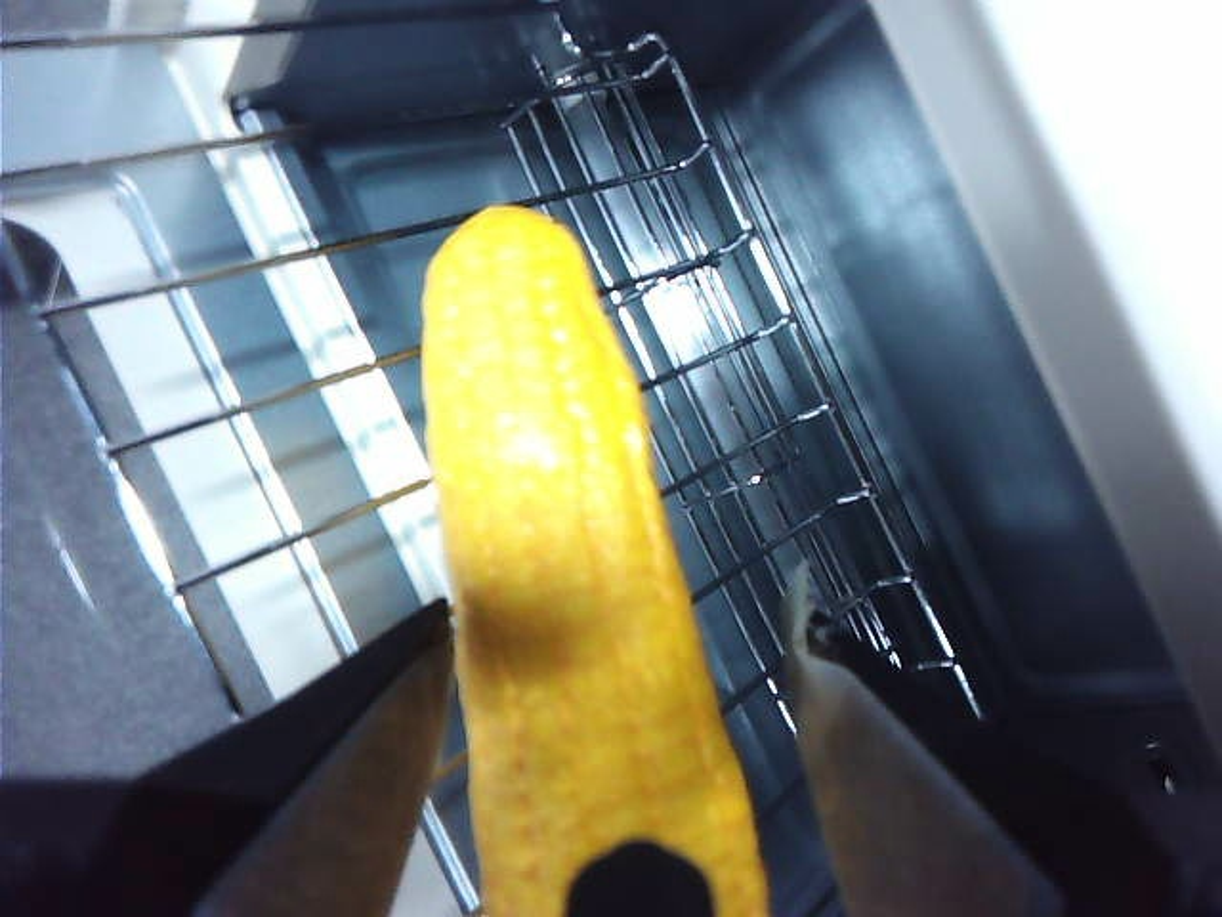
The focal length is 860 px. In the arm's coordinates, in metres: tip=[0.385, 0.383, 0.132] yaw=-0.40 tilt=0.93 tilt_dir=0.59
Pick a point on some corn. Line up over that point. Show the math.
Corn: at (564, 574)
Going straight down, the gripper lands at: (625, 622)
Gap right in the picture ≈ -0.014 m
Gap up in the picture ≈ 0.005 m
Picture right, in the arm's axes = (cos(yaw), sin(yaw)) = (cos(-0.40), sin(-0.40)) = (0.921, -0.389)
Picture up, in the arm's axes = (-sin(yaw), cos(yaw)) = (0.389, 0.921)
Move = gap right × picture right + gap up × picture up = -0.014 × (0.921, -0.389) + 0.005 × (0.389, 0.921) = (-0.011, 0.010) m
Target = tip + move = (0.385, 0.383) + (-0.011, 0.010) = (0.374, 0.393) m
Length of the move = √((-0.011)² + 0.010²) = 0.015 m
Lined up before the move (within 0.02 m)? 0.015 < 0.02, so yes
